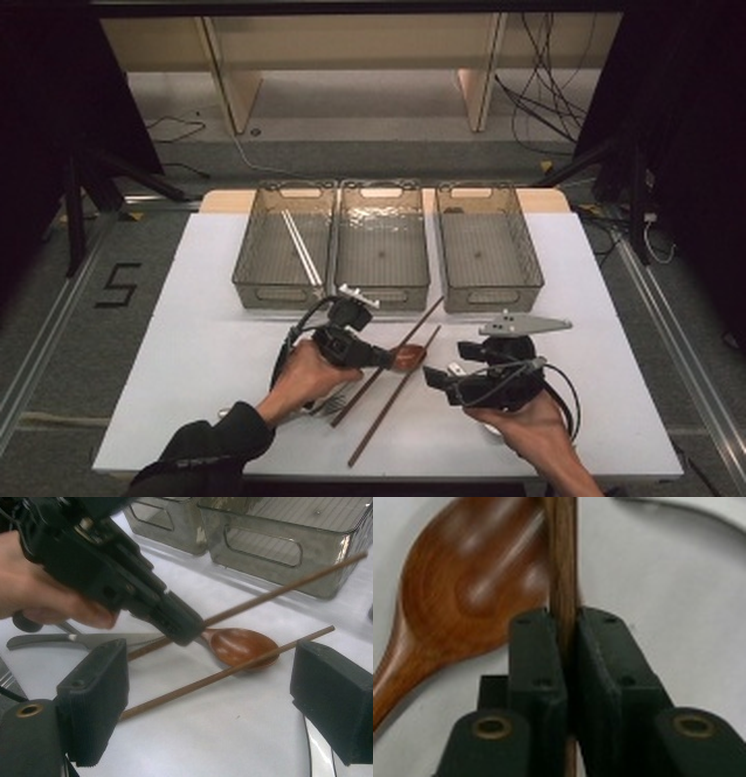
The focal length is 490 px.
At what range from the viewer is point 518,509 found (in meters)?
0.147

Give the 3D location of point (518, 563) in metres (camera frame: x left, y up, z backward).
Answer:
(0.012, 0.022, -0.144)

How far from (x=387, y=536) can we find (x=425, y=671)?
0.148 feet

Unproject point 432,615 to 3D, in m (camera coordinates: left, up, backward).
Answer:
(0.035, 0.006, -0.132)

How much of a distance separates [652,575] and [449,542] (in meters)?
0.085

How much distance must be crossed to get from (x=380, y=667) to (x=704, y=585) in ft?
0.432

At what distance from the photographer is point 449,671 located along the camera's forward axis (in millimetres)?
144

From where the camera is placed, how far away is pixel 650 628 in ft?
0.600

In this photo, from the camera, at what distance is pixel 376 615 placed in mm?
137

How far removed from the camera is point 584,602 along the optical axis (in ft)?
0.566

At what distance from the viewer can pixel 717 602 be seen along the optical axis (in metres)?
0.202

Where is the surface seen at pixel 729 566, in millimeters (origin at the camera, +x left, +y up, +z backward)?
(-70, 30, -210)

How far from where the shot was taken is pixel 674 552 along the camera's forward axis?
7.78 inches

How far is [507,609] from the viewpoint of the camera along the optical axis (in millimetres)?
142

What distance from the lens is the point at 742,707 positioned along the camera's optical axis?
19.5 cm
